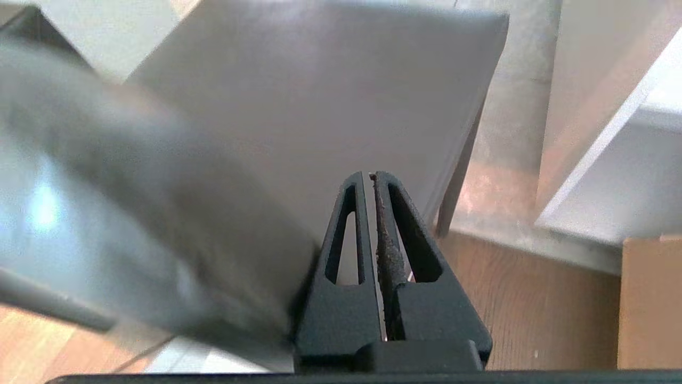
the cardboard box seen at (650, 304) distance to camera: 21.5 inches
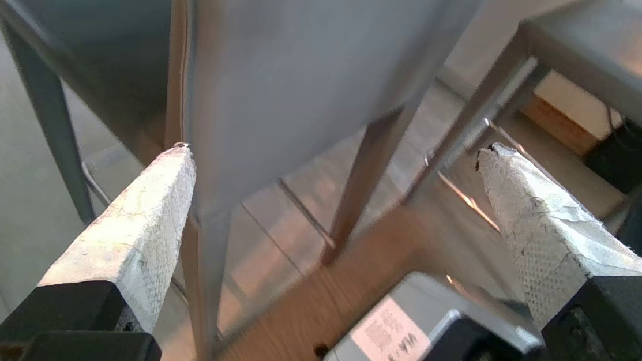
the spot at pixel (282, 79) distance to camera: 9.6 inches
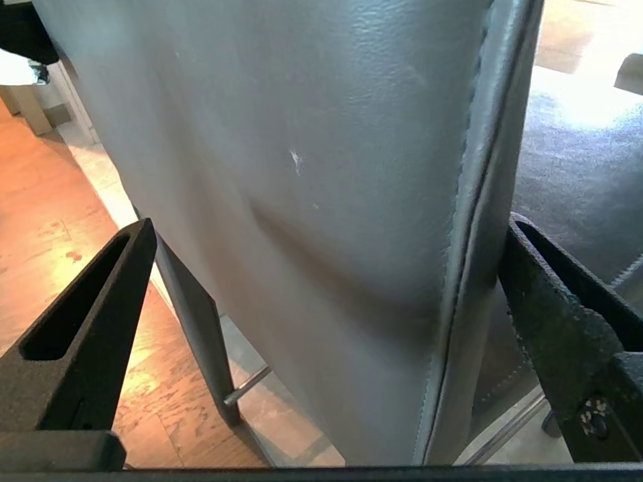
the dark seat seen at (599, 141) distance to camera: 14.2 inches
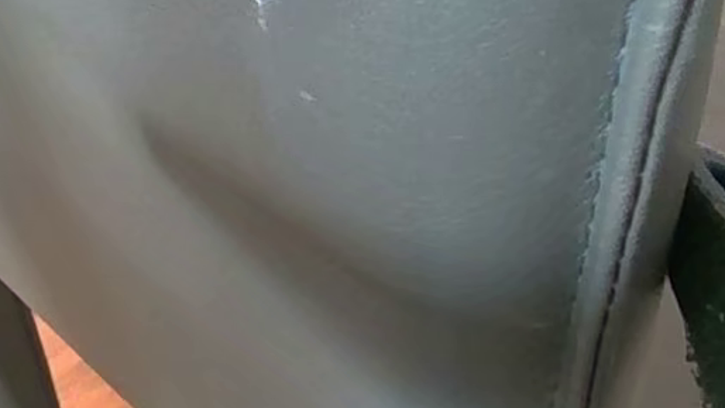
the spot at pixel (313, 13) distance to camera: 4.4 inches
